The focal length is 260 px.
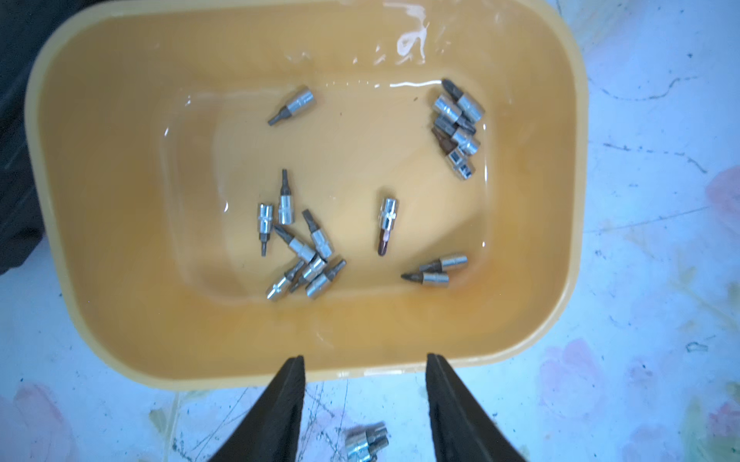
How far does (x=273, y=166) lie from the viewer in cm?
17.5

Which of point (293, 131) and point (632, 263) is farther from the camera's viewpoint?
point (632, 263)

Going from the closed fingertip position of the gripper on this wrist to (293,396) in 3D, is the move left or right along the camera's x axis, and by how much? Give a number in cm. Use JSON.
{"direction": "left", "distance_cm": 2.3}

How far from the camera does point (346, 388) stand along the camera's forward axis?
0.665 ft

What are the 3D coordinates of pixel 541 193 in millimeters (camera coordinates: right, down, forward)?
(95, -16, 140)

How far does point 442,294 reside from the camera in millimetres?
181

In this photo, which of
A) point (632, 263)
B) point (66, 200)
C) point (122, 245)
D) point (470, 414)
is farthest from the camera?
point (632, 263)

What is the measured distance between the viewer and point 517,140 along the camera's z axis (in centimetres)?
15.6

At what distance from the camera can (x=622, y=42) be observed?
0.17m

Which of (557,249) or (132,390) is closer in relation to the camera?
(557,249)

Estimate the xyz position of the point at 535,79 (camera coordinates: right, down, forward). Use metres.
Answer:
(0.085, -0.068, 0.130)

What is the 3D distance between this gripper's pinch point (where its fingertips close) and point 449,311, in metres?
0.09

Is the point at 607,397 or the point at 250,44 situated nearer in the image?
the point at 250,44

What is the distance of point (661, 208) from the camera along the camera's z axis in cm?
19.0

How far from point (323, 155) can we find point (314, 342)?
4.34 inches

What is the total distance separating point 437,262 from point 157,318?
17.5 cm

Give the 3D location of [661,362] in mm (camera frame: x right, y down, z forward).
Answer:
(236, 102, 206)

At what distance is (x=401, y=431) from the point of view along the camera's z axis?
0.21 m

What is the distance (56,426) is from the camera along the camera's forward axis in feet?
0.66

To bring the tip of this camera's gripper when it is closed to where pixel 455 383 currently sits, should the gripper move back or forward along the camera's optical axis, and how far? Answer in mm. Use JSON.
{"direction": "back", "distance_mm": 17}

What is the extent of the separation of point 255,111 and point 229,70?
26 mm

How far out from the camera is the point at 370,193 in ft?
0.59

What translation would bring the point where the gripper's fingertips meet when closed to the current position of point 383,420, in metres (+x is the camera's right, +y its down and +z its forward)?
(0.015, 0.096, 0.112)

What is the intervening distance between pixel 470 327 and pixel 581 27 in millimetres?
198

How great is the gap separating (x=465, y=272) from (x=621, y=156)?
135 millimetres

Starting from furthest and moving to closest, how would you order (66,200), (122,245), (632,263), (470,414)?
(632,263), (122,245), (66,200), (470,414)
